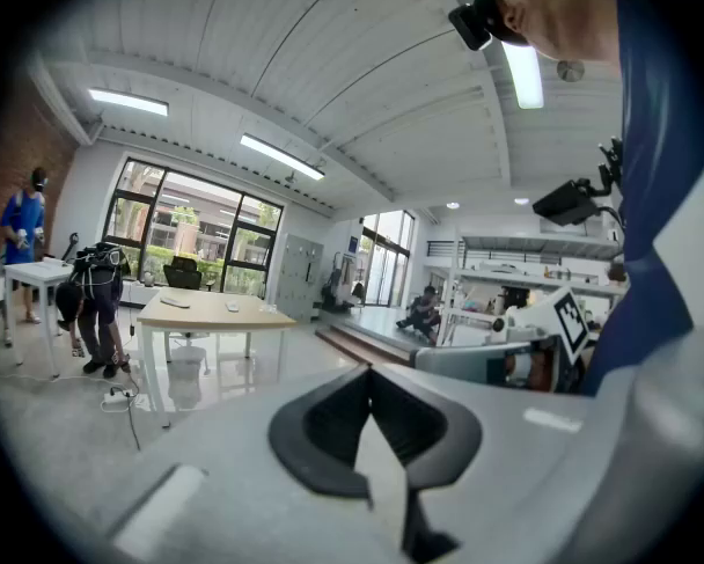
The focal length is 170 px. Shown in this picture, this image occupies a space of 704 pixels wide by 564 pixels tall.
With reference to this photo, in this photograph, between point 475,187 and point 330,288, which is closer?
point 475,187

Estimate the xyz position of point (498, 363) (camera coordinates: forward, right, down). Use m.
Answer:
(0.109, 0.119, 0.068)

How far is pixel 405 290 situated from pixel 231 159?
598.0 cm

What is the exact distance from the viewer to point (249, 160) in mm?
2444

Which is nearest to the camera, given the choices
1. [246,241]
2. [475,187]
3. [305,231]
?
[475,187]

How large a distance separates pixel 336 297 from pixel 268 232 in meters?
2.203

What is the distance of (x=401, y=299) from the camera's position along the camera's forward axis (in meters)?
6.140

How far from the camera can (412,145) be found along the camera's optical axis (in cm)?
169.6

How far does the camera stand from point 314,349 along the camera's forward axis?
97.70 inches

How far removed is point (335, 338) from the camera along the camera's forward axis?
9.351 ft

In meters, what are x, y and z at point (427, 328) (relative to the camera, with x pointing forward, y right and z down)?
(2.913, 1.355, 0.841)

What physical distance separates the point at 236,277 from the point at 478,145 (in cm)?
455.2

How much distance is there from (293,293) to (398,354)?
2317 mm

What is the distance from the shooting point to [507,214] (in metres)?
4.618

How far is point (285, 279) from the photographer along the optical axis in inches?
130.18

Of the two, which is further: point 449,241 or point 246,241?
point 449,241

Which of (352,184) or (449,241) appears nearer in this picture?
(352,184)

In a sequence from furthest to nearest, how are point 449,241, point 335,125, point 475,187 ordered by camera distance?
point 449,241
point 475,187
point 335,125

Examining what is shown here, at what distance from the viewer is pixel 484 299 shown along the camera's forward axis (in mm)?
1549

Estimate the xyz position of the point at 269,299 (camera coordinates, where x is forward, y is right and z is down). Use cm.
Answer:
(340.8, -170.0, 35.9)

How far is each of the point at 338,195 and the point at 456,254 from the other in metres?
2.716

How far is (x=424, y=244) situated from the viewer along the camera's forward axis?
6.187 meters

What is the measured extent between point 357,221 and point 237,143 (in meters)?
3.548
